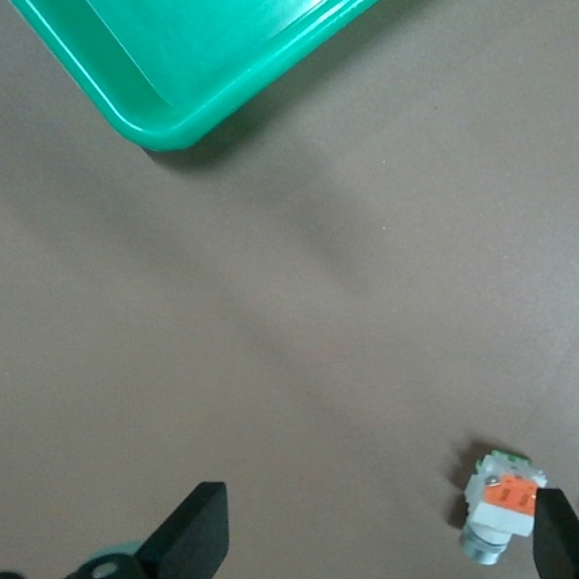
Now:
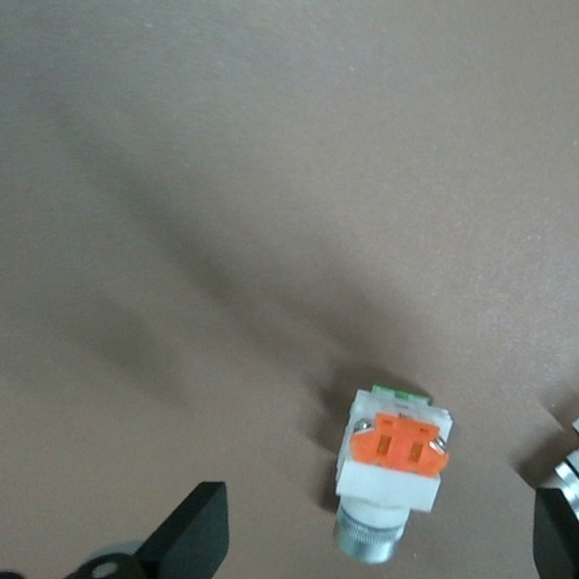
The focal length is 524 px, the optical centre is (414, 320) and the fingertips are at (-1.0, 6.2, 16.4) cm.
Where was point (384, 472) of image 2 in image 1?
[502, 510]
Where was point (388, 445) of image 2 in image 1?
[507, 494]
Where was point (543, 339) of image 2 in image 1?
out of view
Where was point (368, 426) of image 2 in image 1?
[496, 481]
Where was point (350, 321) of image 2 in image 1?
[483, 408]
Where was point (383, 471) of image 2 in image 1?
[501, 510]
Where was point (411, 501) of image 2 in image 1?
[516, 529]
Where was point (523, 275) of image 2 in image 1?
out of view
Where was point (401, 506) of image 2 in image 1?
[509, 532]
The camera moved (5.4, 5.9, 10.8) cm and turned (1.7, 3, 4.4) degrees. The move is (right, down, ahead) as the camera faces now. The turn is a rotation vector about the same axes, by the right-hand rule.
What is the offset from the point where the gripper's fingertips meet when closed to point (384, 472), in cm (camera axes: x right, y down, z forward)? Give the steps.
Same point in image 1: (502, 510)
Lens distortion: small
Without the rotation = (502, 510) rotated by (-1.7, -3, -4.4) degrees = (490, 520)
Disparity in x = 490 - 384 = 106 px
Pixels from centre = 490 - 414 = 76 px
Depth = (focal length · move right - pixels from centre · move ahead) / disparity = (524 · 5.4 - 76 · 10.8) / 106 = (2829.6 - 820.8) / 106 = 2008.8 / 106 = 19.0 cm
Right of the camera = (x - centre x) · depth / focal length = (384 - 414) · 19.0 / 524 = -1.1 cm
Down from the camera = (y - centre y) · depth / focal length = (472 - 320) · 19.0 / 524 = 5.5 cm
Offset = (right, down, depth) - fingertips = (-1.1, 5.5, 19.0) - (-1.0, 6.2, 16.4) = (-0.1, -0.7, 2.6) cm
Between the fingers? no
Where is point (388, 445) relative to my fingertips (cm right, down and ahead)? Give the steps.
Same point in image 1: (507, 494)
Lens distortion: small
Without the rotation = (507, 494) rotated by (-1.7, -3, -4.4) degrees = (493, 503)
Disparity in x = 493 - 388 = 105 px
Pixels from centre = 493 - 414 = 79 px
Depth = (focal length · move right - pixels from centre · move ahead) / disparity = (524 · 5.4 - 79 · 10.8) / 105 = (2829.6 - 853.2) / 105 = 1976.4 / 105 = 18.8 cm
Right of the camera = (x - centre x) · depth / focal length = (388 - 414) · 18.8 / 524 = -0.9 cm
Down from the camera = (y - centre y) · depth / focal length = (445 - 320) · 18.8 / 524 = 4.5 cm
Offset = (right, down, depth) - fingertips = (-0.9, 4.5, 18.8) - (-1.0, 6.2, 16.4) = (0.1, -1.7, 2.4) cm
Between the fingers? no
